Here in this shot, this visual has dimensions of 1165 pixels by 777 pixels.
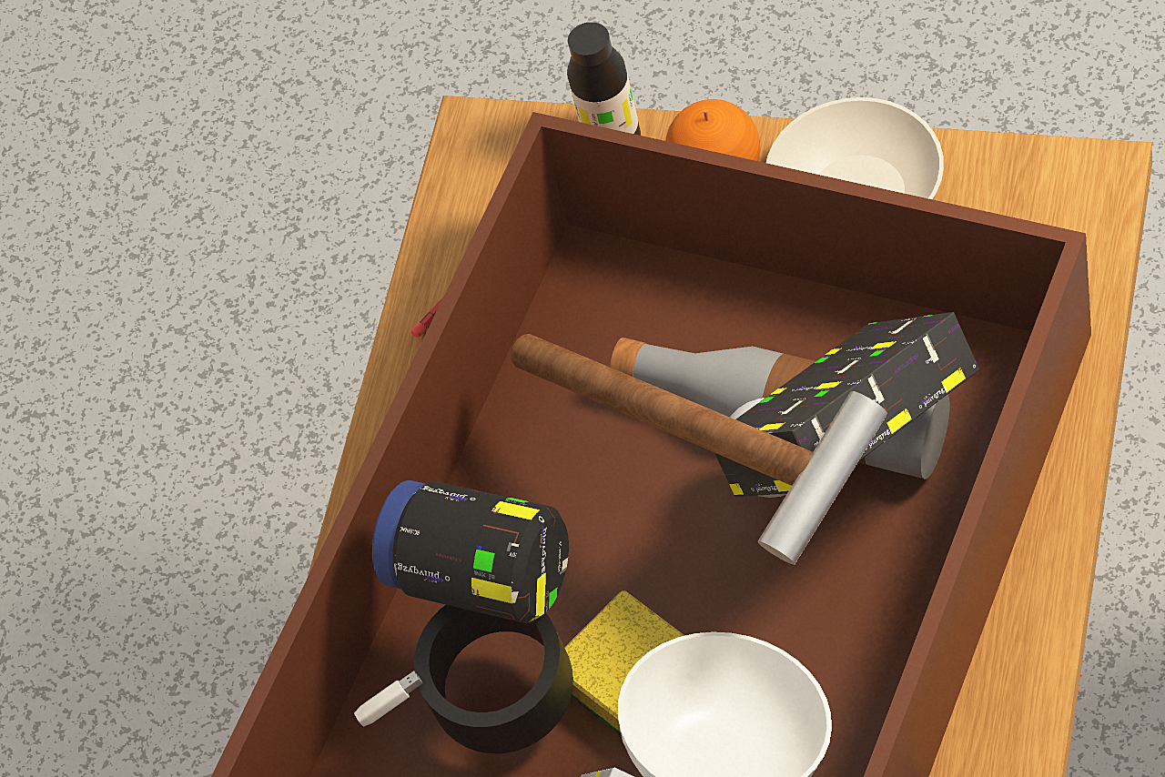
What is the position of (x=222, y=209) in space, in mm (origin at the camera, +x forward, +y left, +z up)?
(3358, 363, 180)

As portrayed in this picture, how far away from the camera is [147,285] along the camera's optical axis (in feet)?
10.892

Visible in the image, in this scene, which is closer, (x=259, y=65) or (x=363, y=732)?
(x=363, y=732)

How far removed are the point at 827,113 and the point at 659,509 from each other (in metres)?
0.334

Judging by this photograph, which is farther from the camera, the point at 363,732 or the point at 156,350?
the point at 156,350

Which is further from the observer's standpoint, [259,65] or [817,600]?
[259,65]

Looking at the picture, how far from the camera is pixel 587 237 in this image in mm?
2409

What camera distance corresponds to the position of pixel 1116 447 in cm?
304.1

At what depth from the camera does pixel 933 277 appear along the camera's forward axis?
2294 millimetres

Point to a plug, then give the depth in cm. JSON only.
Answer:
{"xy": [387, 699], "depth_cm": 213.3}

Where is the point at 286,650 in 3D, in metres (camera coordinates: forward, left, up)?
(2.121, 0.189, -0.167)

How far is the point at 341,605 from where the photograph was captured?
7.169ft

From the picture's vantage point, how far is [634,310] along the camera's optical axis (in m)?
2.367

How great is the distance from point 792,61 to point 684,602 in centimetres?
122.1

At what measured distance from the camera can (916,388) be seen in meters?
2.133

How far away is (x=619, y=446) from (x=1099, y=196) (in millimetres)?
387

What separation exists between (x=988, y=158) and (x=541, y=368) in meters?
0.391

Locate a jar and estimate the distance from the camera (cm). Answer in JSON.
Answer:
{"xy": [471, 549], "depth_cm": 209.7}

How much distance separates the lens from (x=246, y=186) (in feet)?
11.055
